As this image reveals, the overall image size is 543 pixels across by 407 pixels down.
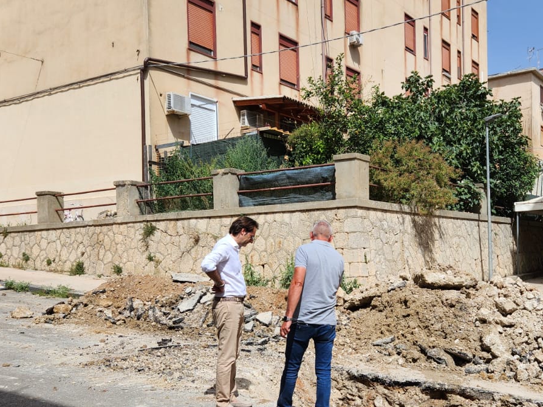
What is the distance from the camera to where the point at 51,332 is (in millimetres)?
9861

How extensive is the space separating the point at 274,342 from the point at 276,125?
13209 mm

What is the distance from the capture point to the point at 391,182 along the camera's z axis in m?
13.5

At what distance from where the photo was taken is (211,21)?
20.5 meters

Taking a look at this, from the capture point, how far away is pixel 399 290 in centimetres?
969

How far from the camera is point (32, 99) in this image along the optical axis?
69.8ft

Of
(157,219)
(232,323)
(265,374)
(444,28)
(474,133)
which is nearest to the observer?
(232,323)

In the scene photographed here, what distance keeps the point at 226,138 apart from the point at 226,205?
4.58 m

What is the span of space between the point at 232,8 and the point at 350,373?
53.6 feet

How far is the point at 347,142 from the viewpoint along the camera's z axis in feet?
56.7

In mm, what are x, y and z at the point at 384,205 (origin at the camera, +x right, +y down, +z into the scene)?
(2344, 37, 12893)

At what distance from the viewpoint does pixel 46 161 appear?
67.8ft

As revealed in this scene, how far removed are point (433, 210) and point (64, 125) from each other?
11844mm

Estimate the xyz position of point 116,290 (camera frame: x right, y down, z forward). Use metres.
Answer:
(-2.71, 1.55, 11.41)

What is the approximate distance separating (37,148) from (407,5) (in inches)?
729

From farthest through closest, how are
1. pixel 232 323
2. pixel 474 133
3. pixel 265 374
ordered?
pixel 474 133, pixel 265 374, pixel 232 323

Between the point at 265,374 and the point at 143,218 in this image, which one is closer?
the point at 265,374

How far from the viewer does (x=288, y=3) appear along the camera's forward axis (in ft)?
77.0

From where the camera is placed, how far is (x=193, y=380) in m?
6.94

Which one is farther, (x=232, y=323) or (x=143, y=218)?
(x=143, y=218)

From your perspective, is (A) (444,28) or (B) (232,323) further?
(A) (444,28)

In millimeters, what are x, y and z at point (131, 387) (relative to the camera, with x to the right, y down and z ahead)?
(-1444, 1926, 6615)

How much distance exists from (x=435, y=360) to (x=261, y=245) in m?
6.21
